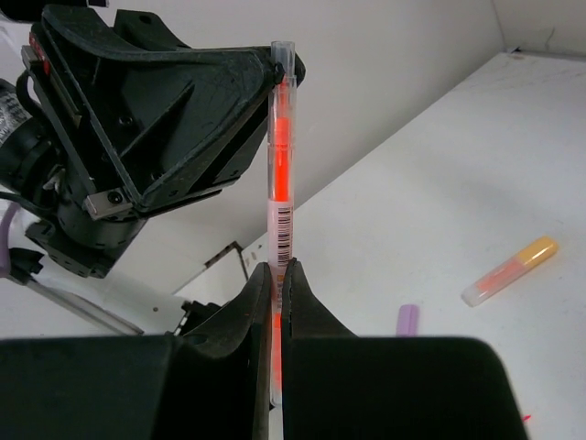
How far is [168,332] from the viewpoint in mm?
475

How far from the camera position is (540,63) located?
0.654 metres

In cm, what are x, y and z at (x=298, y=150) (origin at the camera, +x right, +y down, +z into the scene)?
(0.7, -15.3, 77.4)

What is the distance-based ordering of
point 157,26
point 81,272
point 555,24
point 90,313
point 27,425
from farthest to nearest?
point 90,313, point 555,24, point 81,272, point 157,26, point 27,425

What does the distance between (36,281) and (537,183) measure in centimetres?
68.6

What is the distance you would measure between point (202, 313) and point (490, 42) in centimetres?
80.1

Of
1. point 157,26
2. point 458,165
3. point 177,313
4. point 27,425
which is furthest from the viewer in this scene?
point 458,165

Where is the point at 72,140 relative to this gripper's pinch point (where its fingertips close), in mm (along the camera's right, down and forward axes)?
(-95, -56, 13)

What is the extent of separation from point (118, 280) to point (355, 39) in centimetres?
59.9

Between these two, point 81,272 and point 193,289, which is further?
point 193,289

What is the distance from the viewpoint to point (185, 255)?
2.705ft

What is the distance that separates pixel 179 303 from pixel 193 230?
1.042ft

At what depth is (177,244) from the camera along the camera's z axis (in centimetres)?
80.5

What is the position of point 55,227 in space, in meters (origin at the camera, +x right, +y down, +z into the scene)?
(-0.179, 0.004, 0.268)

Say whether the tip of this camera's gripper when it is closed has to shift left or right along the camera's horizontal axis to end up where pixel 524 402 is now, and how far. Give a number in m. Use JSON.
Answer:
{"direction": "right", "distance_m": 0.226}

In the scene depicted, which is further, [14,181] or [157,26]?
[14,181]

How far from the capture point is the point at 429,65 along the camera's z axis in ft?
2.500

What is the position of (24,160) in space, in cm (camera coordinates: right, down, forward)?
(-16.2, -3.7, 21.5)

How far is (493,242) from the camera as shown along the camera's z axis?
473 mm

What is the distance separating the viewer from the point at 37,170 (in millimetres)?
220

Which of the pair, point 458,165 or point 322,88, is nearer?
point 458,165

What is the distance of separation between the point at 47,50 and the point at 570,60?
0.773m

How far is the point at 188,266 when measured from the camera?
0.841 metres

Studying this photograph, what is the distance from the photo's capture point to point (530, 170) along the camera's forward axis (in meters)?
0.513

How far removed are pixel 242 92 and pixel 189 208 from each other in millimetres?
680

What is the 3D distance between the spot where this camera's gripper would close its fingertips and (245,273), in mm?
607

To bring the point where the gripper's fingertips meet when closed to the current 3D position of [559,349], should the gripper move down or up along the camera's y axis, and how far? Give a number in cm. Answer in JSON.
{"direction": "down", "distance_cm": 10.7}
